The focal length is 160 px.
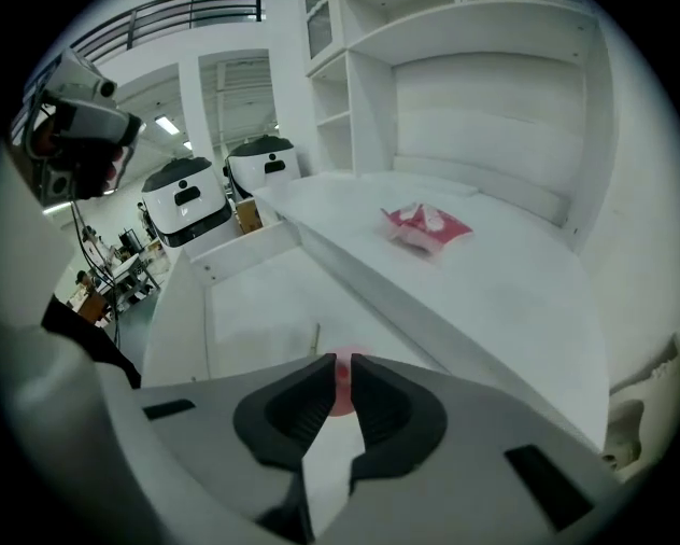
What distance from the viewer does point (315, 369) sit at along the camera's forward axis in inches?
3.24

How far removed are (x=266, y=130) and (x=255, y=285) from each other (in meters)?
6.089

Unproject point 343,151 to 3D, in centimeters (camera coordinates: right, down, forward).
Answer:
(1.8, -63.7, 74.1)

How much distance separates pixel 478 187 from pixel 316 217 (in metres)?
0.562

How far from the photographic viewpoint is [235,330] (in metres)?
0.253

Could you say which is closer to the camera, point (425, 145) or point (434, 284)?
point (434, 284)

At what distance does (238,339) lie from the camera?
0.238 metres

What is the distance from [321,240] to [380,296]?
0.119 m

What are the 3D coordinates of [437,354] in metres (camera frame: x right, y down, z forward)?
(0.126, 0.107, 0.178)

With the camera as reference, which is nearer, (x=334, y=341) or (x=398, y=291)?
(x=398, y=291)

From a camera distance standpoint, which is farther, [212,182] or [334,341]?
[212,182]

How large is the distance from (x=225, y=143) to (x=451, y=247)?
682.7 centimetres

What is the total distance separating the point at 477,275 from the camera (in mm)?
130

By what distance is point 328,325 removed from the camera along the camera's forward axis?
9.91 inches

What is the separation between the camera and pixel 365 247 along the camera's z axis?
0.586 feet

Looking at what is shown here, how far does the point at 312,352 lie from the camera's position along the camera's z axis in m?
0.218

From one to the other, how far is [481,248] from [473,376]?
0.505 feet

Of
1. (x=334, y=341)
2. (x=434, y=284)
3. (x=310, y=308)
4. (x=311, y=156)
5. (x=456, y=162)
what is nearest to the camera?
(x=434, y=284)

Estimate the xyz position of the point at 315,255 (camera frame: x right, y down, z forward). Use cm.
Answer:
(-6.0, -4.2, 40.1)

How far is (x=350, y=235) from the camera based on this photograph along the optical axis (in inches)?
8.01

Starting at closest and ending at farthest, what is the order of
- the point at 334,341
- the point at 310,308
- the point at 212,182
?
the point at 334,341, the point at 310,308, the point at 212,182

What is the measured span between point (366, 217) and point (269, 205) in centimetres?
28.8

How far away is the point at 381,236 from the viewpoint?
196 millimetres
